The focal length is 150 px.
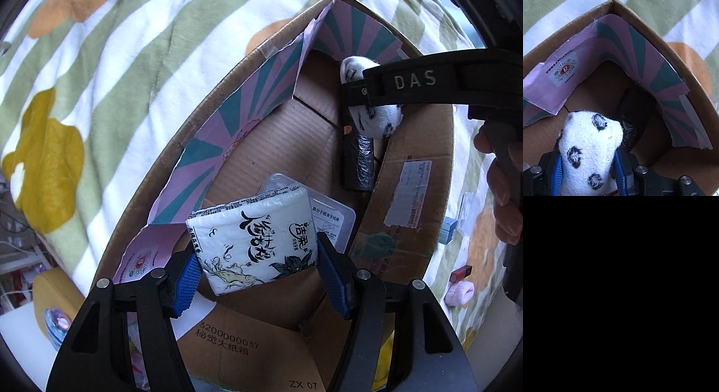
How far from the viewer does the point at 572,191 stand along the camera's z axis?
0.266 feet

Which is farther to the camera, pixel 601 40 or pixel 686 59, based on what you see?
pixel 686 59

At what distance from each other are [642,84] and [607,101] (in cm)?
4.6

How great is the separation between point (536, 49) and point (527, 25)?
0.467 feet

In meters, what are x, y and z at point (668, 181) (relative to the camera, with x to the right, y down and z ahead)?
(0.029, 0.046, 0.073)

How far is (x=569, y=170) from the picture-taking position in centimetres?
8.3

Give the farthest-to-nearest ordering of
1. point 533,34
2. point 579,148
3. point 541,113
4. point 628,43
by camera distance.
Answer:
point 533,34
point 541,113
point 628,43
point 579,148

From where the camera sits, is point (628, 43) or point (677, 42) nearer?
point (628, 43)

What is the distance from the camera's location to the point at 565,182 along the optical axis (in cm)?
8.2

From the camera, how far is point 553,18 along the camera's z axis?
0.572 ft

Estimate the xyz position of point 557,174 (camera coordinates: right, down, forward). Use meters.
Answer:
(-0.033, 0.042, 0.069)

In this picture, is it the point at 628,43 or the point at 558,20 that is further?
the point at 558,20

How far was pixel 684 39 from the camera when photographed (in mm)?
189

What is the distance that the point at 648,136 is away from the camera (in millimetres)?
171

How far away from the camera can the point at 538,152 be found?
16.0 centimetres

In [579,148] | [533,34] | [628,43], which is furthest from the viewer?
[533,34]

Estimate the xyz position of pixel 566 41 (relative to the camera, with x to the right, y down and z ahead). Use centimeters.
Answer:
(-3.5, -3.9, 9.2)

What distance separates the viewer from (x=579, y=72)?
14.7 cm

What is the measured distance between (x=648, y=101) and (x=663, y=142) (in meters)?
0.056

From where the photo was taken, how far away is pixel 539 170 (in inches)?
2.52

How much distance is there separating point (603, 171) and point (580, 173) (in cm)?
1.4

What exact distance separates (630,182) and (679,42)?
18.6 centimetres

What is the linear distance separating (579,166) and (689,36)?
0.210 meters
